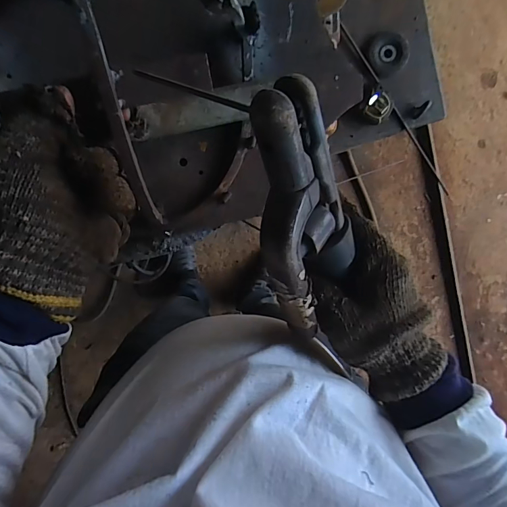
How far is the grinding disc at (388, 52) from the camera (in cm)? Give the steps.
Endpoints: (387, 31), (387, 77)
Actual size ≈ 8.5 cm
Apparent size = 77 − 31 = 46 px
Focal length ≈ 380 px
Depth = focal length × actual size ÷ apparent size = 380 × 8.5 ÷ 46 = 70.2 cm
